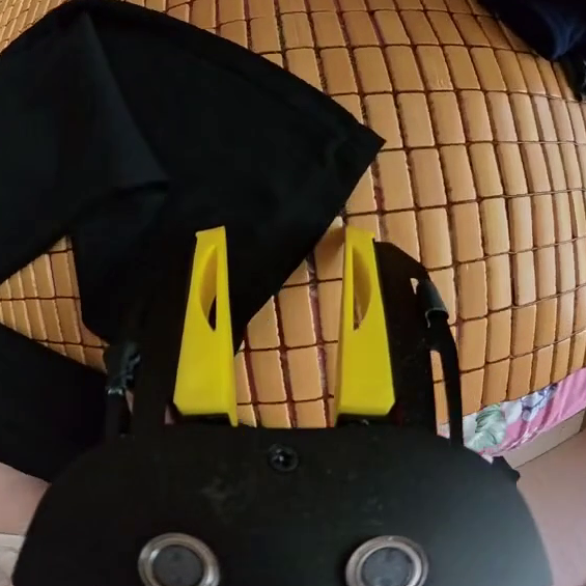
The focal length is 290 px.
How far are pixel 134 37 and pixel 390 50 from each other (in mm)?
211

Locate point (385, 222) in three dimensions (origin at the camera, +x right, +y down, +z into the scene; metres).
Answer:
(0.061, -0.044, 0.182)

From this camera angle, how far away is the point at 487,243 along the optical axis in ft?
0.59

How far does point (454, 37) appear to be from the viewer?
0.491 ft

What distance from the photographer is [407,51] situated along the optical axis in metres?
0.15

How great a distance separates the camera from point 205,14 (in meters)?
0.15

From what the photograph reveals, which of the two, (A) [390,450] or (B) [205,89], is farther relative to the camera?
(B) [205,89]

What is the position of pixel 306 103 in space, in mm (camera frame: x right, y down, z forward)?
(10, -123, 164)

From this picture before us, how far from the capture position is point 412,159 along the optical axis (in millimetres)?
173

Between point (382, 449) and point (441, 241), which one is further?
point (441, 241)

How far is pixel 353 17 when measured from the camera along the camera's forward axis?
0.15m

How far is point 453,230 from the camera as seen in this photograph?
7.13 inches

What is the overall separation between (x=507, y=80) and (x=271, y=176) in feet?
0.69

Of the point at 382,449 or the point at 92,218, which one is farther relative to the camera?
the point at 92,218

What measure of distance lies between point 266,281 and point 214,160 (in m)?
0.09

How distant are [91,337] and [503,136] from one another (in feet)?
1.18

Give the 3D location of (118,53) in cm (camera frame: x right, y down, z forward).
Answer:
(-14.7, -18.9, 15.8)

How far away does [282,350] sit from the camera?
199 millimetres

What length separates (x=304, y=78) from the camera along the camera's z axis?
0.536 ft

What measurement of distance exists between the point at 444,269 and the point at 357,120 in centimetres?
11.7

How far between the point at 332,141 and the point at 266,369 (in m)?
0.16
